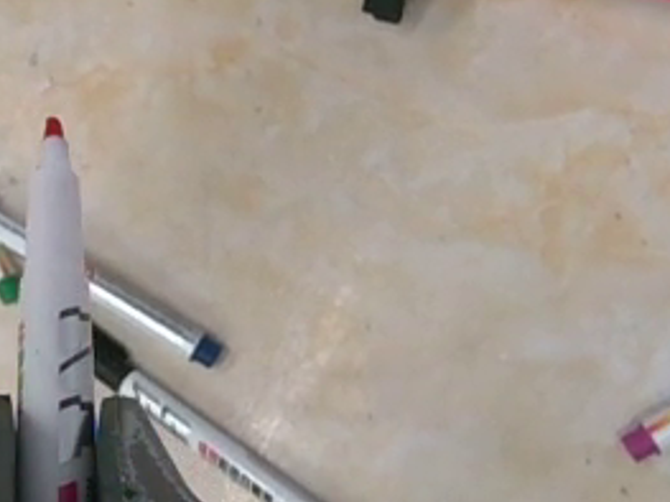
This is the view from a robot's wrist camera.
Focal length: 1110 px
- pixel (533,253) range from camera: 0.36 metres
- distance camera to pixel (350,317): 0.37 metres
- pixel (645,197) depth (from camera): 0.36 metres
- range to pixel (189,85): 0.39 metres
- estimated depth of pixel (556,115): 0.37 metres
- pixel (342,105) camera range: 0.38 metres
- estimated 3D distance, pixel (342,105) to pixel (556,115): 0.07 metres
